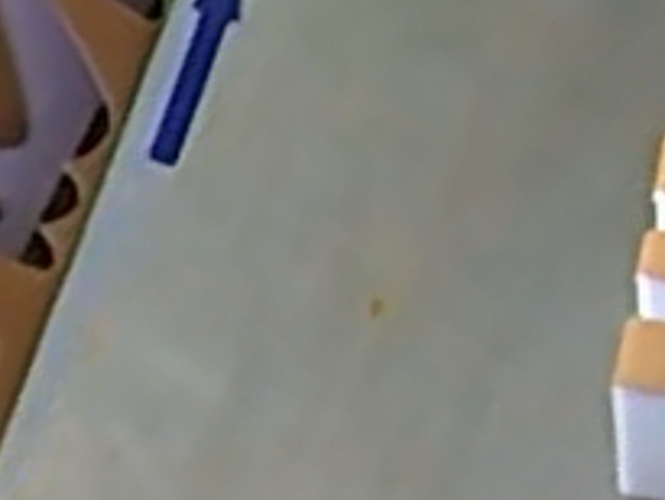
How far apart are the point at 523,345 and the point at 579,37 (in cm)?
9.9

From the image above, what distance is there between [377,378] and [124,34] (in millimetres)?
1128

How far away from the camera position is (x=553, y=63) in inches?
20.96

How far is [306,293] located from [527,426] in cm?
6.6

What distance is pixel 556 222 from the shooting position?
50.2cm

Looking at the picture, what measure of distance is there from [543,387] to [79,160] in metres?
1.08

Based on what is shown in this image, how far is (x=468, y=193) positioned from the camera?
51.3 centimetres

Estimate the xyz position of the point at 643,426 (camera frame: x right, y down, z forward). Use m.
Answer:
(0.065, 0.037, 0.426)

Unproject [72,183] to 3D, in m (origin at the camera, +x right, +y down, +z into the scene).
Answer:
(-0.187, -0.047, 1.518)

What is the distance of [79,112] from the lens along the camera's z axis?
1541mm

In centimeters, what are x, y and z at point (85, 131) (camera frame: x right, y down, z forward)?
(-17.9, -8.6, 153.3)

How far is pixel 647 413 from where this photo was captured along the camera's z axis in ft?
1.38

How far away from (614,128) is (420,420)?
0.10 meters

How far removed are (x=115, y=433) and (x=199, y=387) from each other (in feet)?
0.07

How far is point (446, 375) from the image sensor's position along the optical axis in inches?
18.70

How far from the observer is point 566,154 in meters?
0.51

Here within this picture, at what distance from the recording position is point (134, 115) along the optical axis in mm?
1548

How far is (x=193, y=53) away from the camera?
160.9cm
